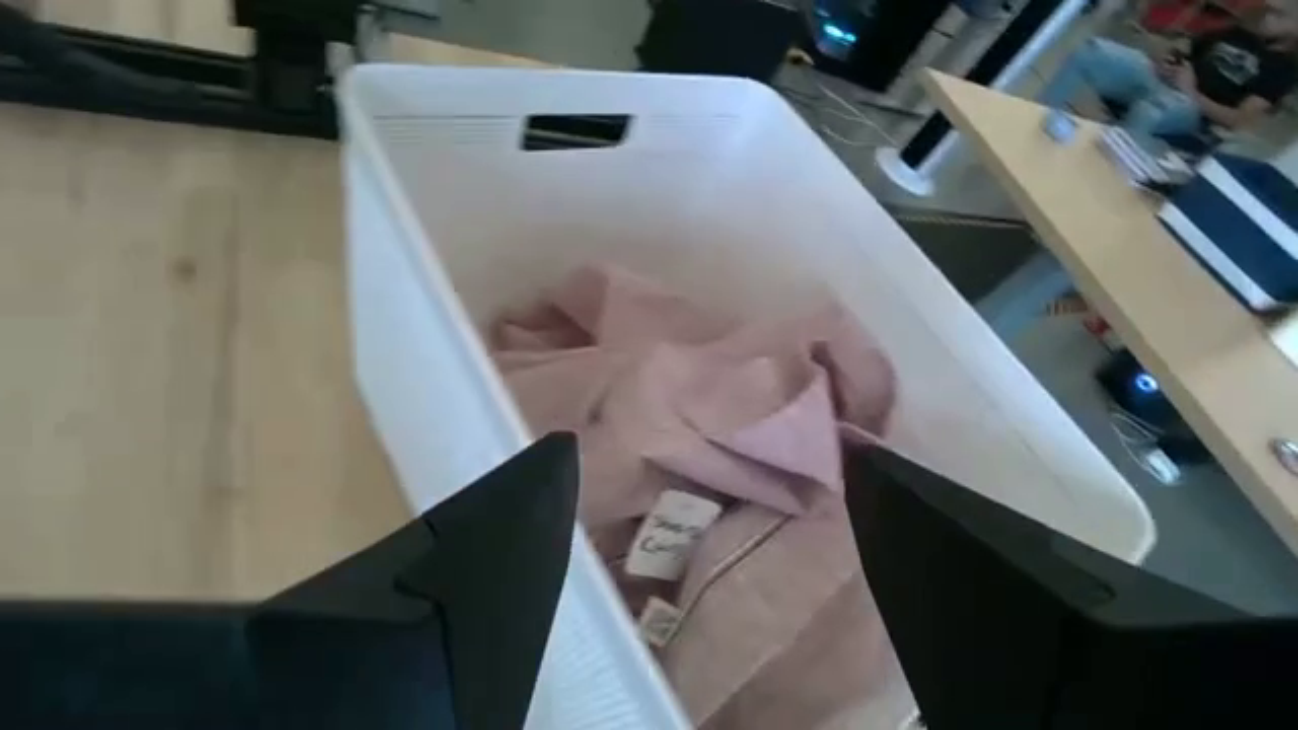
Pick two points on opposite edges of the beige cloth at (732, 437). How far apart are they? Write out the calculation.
True span: about 28.0 cm
Edge pixels: (648, 283), (871, 691)
Apparent span = sqrt((871 - 648)^2 + (691 - 283)^2) = 465 px
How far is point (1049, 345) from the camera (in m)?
2.408
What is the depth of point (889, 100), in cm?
326.1
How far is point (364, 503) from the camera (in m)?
0.404
